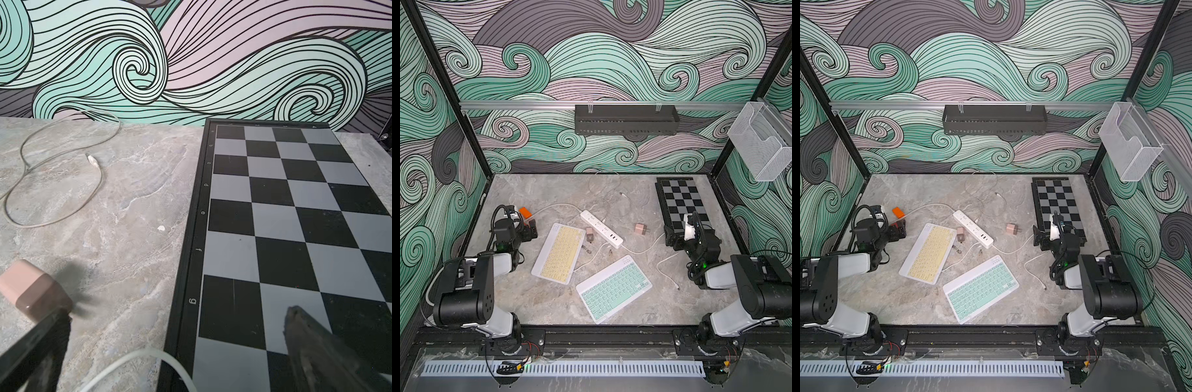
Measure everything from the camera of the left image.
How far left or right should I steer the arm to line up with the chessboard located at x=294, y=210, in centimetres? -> The left/right gap between the gripper fingers and the chessboard located at x=294, y=210 measures 11 cm right.
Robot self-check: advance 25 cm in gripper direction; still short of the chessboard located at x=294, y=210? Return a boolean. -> false
